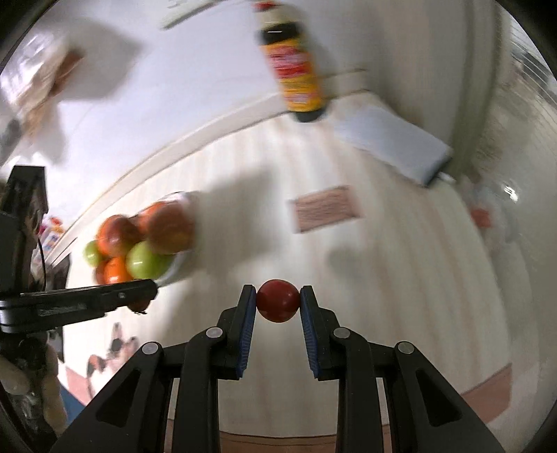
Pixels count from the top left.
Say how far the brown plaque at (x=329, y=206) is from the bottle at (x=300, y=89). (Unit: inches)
7.2
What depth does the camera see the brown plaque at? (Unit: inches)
9.5
